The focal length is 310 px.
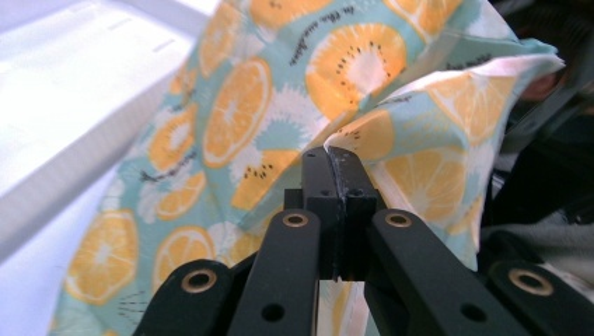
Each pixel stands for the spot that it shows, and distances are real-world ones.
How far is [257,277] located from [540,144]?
417 mm

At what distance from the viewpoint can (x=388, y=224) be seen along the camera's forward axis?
0.072 m

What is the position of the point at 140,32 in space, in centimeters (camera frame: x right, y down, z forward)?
(-18.4, -16.0, 35.6)

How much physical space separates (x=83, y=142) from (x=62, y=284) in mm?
99

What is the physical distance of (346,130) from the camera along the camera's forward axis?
0.124 meters

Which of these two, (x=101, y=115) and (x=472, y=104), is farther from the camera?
(x=101, y=115)

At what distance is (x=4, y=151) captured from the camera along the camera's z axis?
237mm

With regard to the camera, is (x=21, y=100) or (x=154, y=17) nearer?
(x=21, y=100)

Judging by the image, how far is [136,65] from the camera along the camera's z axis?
0.322 m

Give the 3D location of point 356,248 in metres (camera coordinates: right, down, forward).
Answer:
(0.016, 0.022, 0.084)

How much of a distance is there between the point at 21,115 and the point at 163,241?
19.1 cm

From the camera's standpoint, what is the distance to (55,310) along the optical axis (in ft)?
0.580

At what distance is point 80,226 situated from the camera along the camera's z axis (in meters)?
0.217

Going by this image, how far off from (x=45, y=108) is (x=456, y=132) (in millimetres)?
324

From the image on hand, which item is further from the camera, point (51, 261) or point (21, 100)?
point (21, 100)

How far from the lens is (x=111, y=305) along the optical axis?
0.176 m

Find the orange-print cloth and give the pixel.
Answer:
[231,119]

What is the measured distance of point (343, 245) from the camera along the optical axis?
0.084 m
